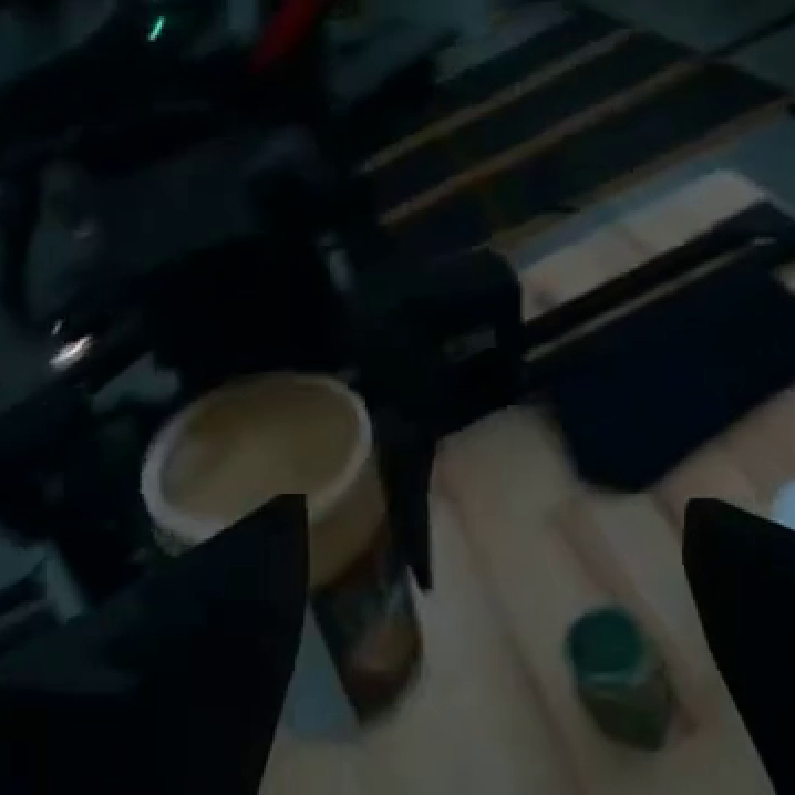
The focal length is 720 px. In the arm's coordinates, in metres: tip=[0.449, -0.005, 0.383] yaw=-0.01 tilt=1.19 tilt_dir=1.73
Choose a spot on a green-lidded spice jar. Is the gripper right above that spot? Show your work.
Green-lidded spice jar: pixel (616, 663)
Going straight down, the gripper lands: below the image
Error right in the image ≈ -0.031 m
Error up in the image ≈ 0.112 m
Image right, in the arm's axes = (cos(yaw), sin(yaw)) = (cos(-0.01), sin(-0.01)) = (1.000, -0.010)
Image up, in the arm's axes = (-sin(yaw), cos(yaw)) = (0.010, 1.000)
Move = error right * image right + error up * image up = -0.031 * (1.000, -0.010) + 0.112 * (0.010, 1.000) = (-0.030, 0.112) m
Target = tip + move = (0.449, -0.005) + (-0.030, 0.112) = (0.419, 0.107) m
Length of the move = sqrt((-0.030)^2 + 0.112^2) = 0.116 m
Lined up (within 0.02 m)? 0.116 >= 0.02, so no
